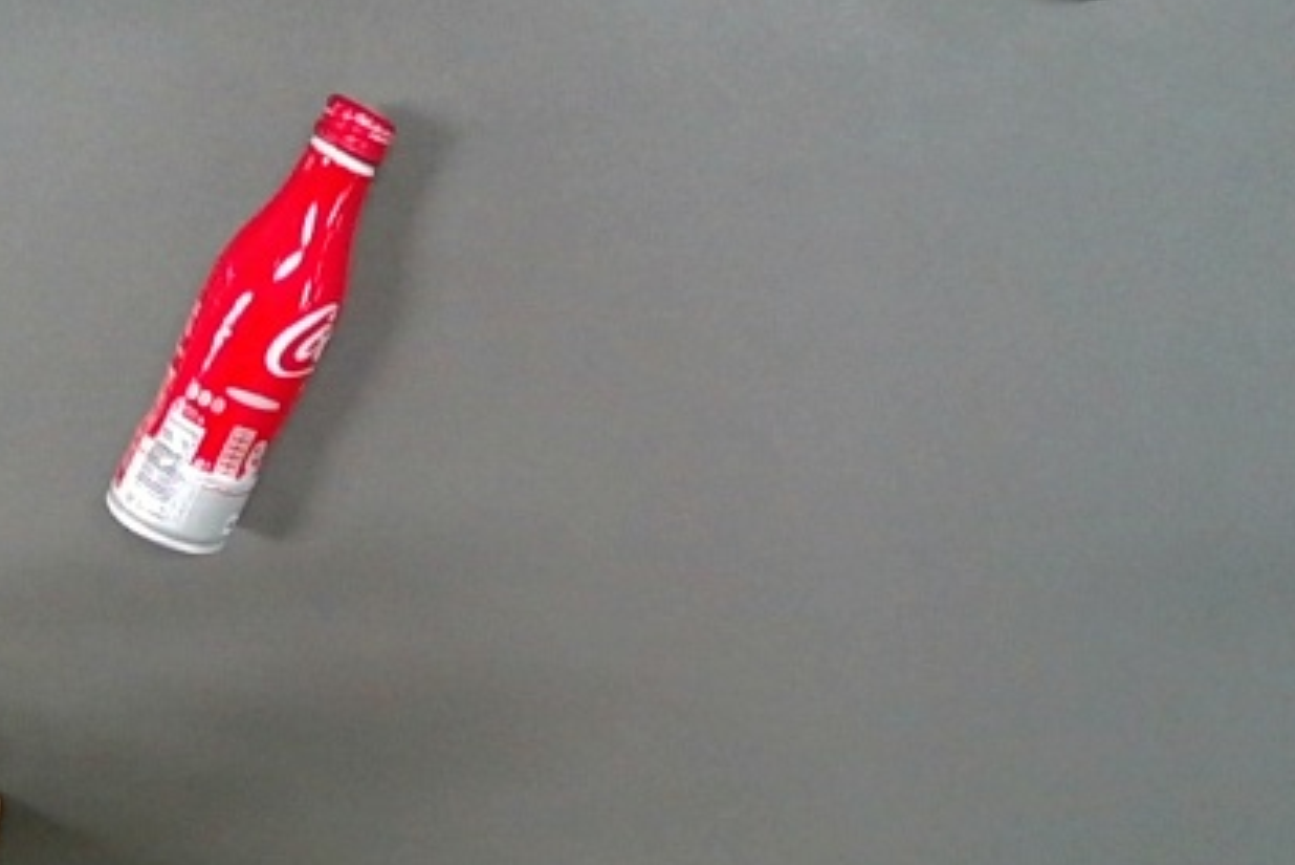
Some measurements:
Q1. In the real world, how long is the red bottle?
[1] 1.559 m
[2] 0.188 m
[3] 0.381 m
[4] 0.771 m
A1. 2

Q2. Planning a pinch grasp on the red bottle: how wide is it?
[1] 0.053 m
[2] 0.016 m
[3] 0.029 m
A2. 1

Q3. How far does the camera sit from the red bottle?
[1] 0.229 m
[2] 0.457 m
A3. 2

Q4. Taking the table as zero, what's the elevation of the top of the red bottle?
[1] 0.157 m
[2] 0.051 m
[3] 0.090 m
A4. 2

